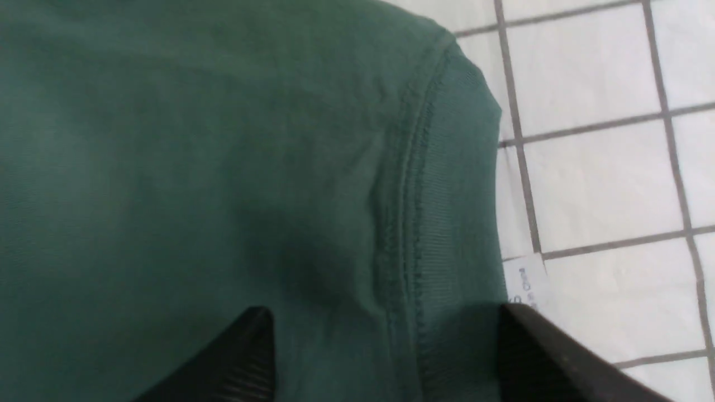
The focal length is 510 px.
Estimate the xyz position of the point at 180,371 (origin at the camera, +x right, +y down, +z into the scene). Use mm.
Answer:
(-32, 27, 86)

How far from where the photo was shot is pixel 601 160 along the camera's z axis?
0.583ft

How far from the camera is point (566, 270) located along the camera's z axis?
0.178 metres

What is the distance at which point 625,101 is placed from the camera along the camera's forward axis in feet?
0.584

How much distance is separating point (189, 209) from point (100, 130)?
0.128 ft

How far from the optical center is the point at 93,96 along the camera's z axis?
162 millimetres

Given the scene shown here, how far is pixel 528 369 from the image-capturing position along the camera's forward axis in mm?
98

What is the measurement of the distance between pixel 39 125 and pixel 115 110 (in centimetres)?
2.4

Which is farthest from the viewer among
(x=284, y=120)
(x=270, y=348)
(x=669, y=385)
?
(x=669, y=385)

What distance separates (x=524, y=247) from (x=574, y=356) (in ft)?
0.302

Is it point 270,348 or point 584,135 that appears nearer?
point 270,348

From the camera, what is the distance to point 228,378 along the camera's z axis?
0.087 meters

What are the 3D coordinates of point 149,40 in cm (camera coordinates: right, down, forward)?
(-6.9, -5.4, 16.1)

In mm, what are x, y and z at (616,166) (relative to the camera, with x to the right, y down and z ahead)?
(86, -15, 177)

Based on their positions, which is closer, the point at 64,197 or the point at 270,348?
the point at 270,348

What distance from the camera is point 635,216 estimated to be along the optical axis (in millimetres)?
176

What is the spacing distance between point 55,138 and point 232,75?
0.197 ft

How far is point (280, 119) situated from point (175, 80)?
1.45 inches

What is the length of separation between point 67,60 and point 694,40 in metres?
0.211

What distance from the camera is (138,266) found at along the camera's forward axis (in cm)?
15.8

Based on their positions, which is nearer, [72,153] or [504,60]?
[72,153]

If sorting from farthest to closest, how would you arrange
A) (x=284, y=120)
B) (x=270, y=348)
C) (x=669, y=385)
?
1. (x=669, y=385)
2. (x=284, y=120)
3. (x=270, y=348)

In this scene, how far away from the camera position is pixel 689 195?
17.5 centimetres
